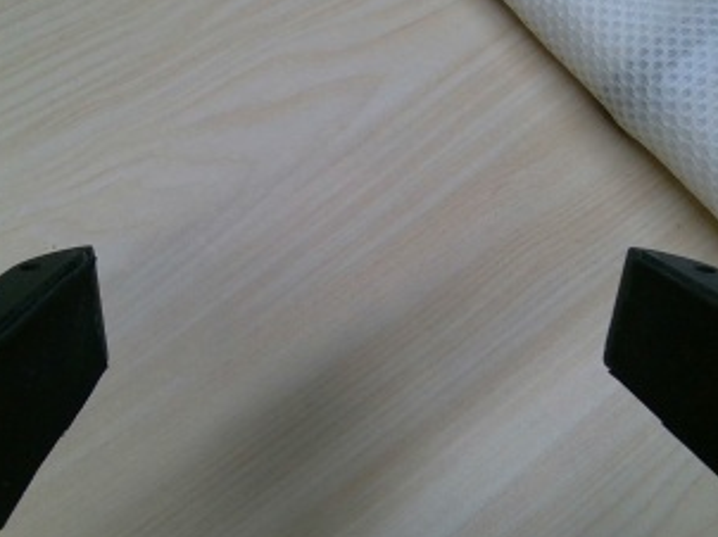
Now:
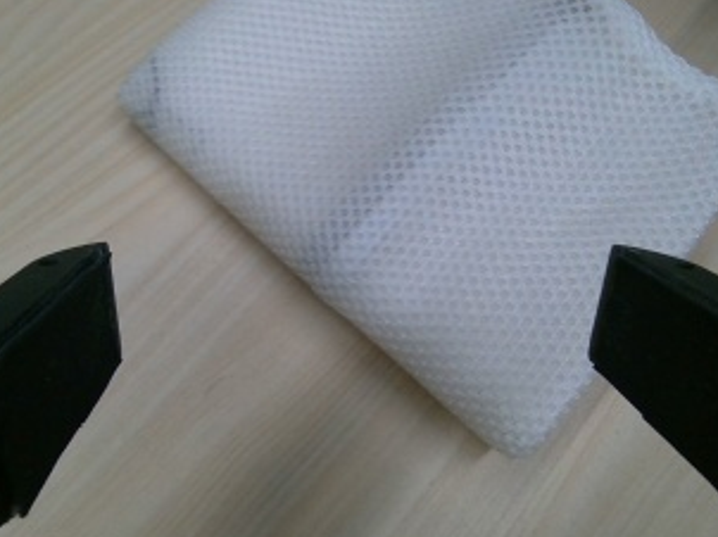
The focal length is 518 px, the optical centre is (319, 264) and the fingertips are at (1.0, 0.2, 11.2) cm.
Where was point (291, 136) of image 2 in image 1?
out of view
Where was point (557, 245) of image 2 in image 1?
out of view
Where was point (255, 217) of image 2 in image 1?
[562, 36]
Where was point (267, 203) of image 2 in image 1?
[579, 22]
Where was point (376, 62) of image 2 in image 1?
out of view
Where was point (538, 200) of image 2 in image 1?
out of view
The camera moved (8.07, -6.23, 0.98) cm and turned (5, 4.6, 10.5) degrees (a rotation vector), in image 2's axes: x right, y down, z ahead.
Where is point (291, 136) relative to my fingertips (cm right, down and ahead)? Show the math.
Match in image 1: out of view, so can't triangulate
Depth ~ 19.4 cm
Right of the camera = (x - centre x) * depth / focal length = (291 - 319) * 19.4 / 518 = -1.0 cm
Down from the camera = (y - centre y) * depth / focal length = (136 - 264) * 19.4 / 518 = -4.8 cm
From the fingertips = (right, down, depth) - fingertips = (-1.0, -4.8, 19.4) - (1.0, 0.2, 11.2) = (-2.0, -5.0, 8.2) cm
If I closed now, would that point be between the fingertips? no
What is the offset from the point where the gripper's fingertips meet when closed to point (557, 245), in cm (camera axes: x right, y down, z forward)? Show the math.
Match in image 1: out of view, so can't triangulate
Depth ~ 18.4 cm
Right of the camera = (x - centre x) * depth / focal length = (557 - 319) * 18.4 / 518 = 8.5 cm
Down from the camera = (y - centre y) * depth / focal length = (245 - 264) * 18.4 / 518 = -0.7 cm
From the fingertips = (right, down, depth) - fingertips = (8.5, -0.7, 18.4) - (1.0, 0.2, 11.2) = (7.5, -0.9, 7.2) cm
If I closed now, would that point be between the fingertips? no
